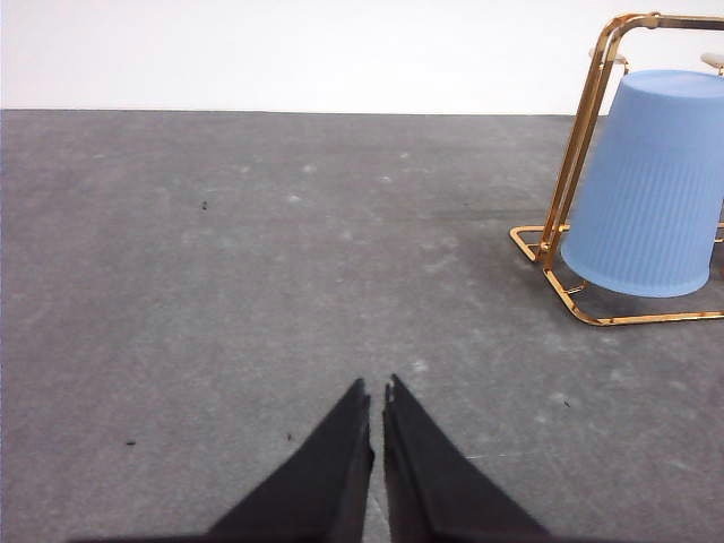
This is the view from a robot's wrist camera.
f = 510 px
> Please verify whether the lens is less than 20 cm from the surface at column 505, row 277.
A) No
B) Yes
A
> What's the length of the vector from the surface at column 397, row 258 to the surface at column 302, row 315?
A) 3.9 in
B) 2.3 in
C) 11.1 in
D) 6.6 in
A
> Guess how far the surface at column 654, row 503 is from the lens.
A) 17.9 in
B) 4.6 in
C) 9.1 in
C
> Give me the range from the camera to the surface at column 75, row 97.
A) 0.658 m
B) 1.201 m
A
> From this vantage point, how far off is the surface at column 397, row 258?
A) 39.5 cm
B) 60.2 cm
A
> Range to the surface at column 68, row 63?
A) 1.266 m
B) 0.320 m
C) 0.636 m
C
